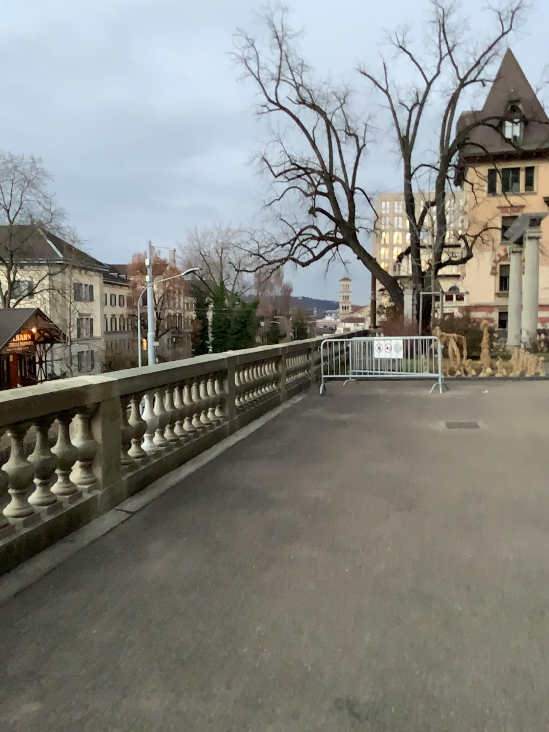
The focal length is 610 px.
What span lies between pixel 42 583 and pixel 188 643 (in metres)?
1.16

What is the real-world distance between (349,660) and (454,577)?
1047 mm

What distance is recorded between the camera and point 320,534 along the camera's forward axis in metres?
4.22

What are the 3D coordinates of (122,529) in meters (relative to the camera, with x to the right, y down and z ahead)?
(-1.10, 1.25, 4.43)

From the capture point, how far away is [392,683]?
2.49 meters

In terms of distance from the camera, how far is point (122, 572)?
3688 millimetres

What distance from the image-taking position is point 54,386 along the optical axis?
406 cm

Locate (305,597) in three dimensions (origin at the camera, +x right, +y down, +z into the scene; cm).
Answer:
(18, 130, 328)

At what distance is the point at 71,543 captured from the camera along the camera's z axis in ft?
13.5

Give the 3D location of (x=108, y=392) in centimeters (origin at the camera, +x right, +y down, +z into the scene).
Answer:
(-131, 27, 482)

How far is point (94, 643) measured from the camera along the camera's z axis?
2.88 metres

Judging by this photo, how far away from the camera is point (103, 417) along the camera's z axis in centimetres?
483

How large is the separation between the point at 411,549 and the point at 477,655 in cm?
123

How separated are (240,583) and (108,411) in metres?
1.97

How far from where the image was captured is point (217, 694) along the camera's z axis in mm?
2465

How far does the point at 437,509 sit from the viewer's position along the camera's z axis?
15.2ft
